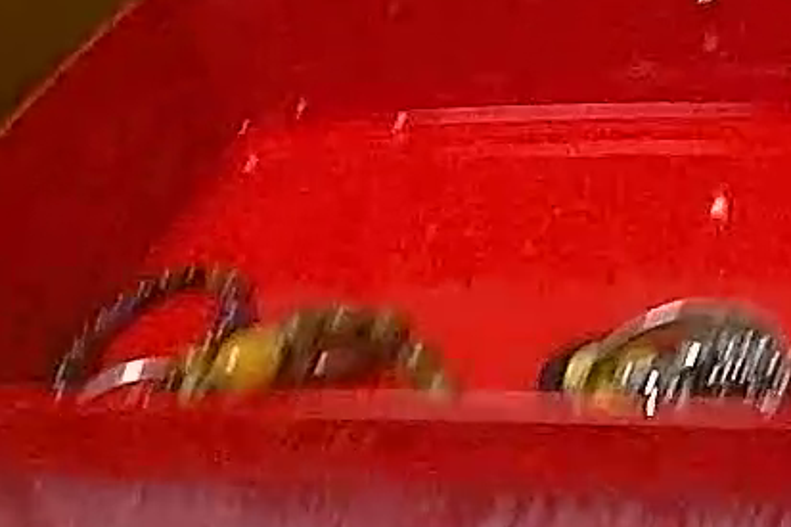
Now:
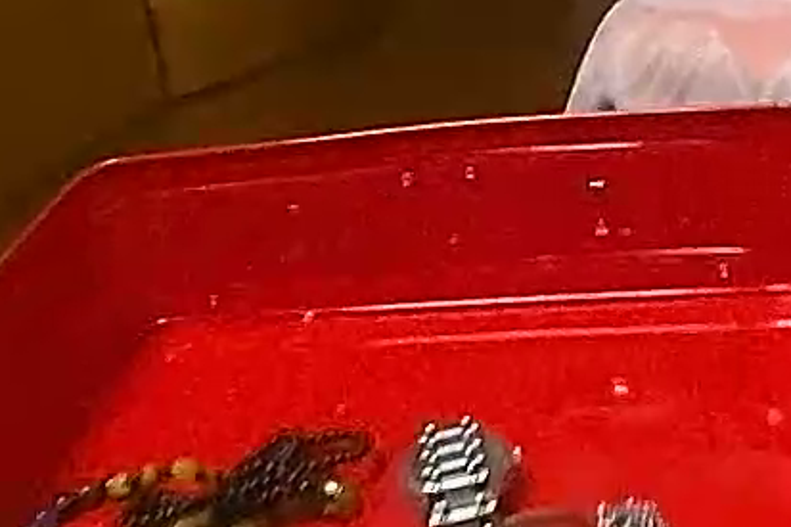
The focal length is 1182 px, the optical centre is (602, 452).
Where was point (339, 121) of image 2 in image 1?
out of view
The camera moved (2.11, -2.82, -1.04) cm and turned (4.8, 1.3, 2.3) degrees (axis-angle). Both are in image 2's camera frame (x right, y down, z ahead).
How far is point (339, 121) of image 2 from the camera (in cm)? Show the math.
Same point in image 1: out of view, so can't triangulate
Estimated depth ~ 175.4 cm
